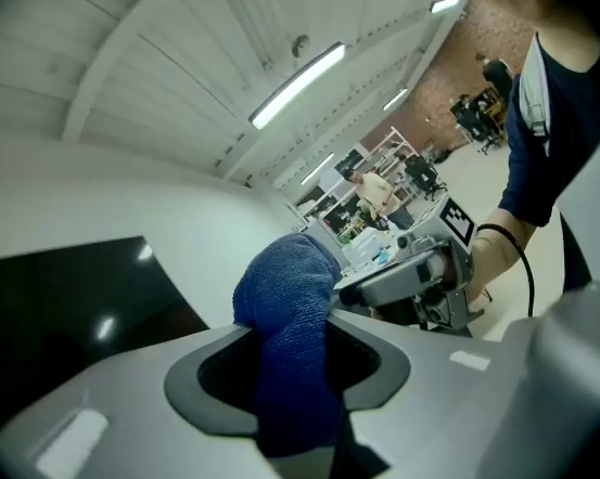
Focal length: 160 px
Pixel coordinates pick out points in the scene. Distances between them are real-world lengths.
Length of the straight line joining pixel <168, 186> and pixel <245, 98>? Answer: Around 1.18 meters.
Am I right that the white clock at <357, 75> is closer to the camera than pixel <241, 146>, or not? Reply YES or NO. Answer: White clock not visible.
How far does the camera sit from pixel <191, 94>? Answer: Around 0.85 meters.
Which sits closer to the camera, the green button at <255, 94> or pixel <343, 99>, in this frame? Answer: No green button in this image.
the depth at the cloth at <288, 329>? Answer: Around 0.09 meters.
